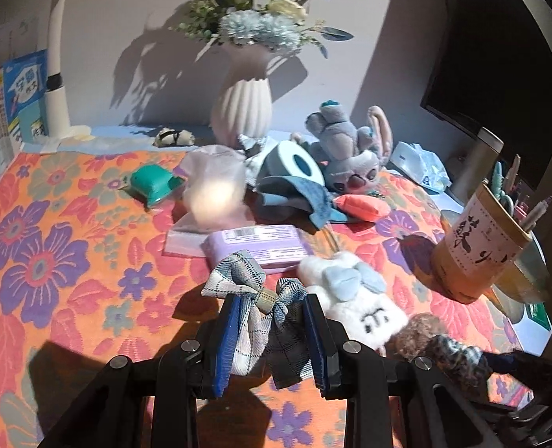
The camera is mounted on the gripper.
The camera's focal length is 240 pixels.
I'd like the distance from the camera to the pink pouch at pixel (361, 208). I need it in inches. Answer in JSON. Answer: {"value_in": 10.1}
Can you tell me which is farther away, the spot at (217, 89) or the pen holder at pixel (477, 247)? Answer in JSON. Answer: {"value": "spot at (217, 89)"}
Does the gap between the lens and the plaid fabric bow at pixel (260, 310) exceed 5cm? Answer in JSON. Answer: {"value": true}
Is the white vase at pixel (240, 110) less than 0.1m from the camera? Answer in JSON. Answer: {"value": false}
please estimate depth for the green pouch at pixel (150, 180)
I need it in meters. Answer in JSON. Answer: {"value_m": 0.219}
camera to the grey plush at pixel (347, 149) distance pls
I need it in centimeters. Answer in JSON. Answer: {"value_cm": 26.8}
